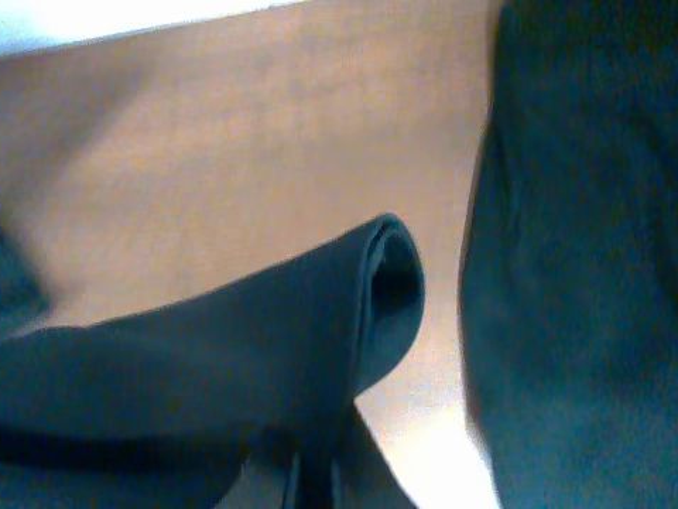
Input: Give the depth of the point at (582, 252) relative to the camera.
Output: 405 millimetres.
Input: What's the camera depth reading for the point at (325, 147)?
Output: 431 millimetres.
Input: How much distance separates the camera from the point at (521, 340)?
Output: 392 millimetres.
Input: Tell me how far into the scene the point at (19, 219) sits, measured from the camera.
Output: 423 millimetres.
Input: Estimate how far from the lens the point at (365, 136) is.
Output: 432 millimetres.
